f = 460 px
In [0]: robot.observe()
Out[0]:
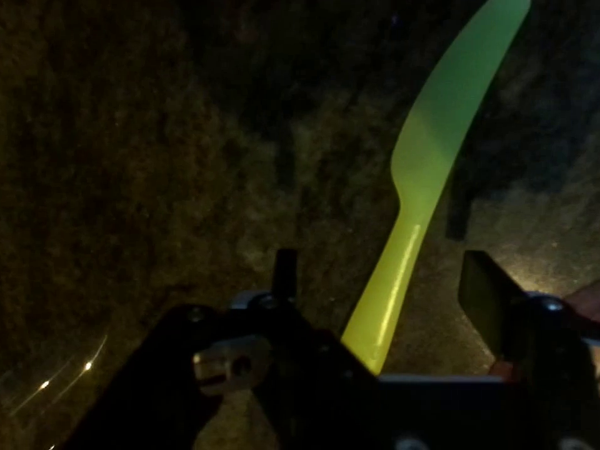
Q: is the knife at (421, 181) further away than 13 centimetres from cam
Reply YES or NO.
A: YES
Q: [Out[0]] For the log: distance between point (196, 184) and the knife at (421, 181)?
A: 9.9 centimetres
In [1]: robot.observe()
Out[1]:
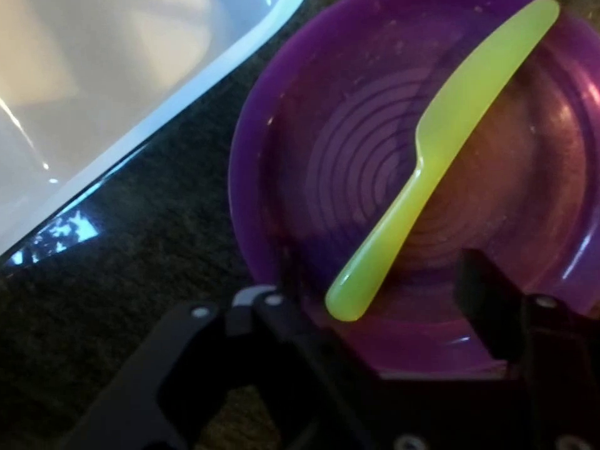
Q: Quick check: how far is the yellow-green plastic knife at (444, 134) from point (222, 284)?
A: 14.4 centimetres
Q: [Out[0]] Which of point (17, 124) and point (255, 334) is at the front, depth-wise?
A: point (255, 334)
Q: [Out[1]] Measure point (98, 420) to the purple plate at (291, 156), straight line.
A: 17.4 centimetres
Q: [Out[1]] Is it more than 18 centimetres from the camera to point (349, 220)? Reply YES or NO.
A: YES
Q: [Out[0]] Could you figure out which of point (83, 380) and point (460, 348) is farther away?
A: point (83, 380)
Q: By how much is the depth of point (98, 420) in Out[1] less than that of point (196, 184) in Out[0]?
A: 12.8 centimetres
